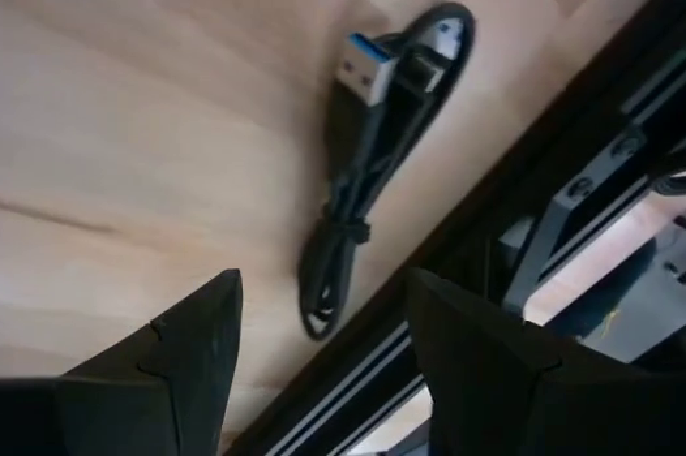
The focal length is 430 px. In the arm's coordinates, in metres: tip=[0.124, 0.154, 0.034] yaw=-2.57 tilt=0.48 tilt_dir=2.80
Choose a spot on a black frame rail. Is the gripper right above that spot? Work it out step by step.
Black frame rail: pixel (629, 115)
Where the gripper would land: (282, 185)
Gap right in the image ≈ 0.122 m
Gap up in the image ≈ 0.016 m
Image right, in the arm's axes = (cos(yaw), sin(yaw)) = (cos(-2.57), sin(-2.57)) = (-0.841, -0.541)
Image up, in the arm's axes = (-sin(yaw), cos(yaw)) = (0.541, -0.841)
Move = gap right × image right + gap up × image up = 0.122 × (-0.841, -0.541) + 0.016 × (0.541, -0.841) = (-0.094, -0.079) m
Goal = tip + move = (0.124, 0.154) + (-0.094, -0.079) = (0.030, 0.075) m
Length of the move = √((-0.094)² + (-0.079)²) = 0.123 m
Lined up (within 0.02 m)? 0.123 ≥ 0.02, so no
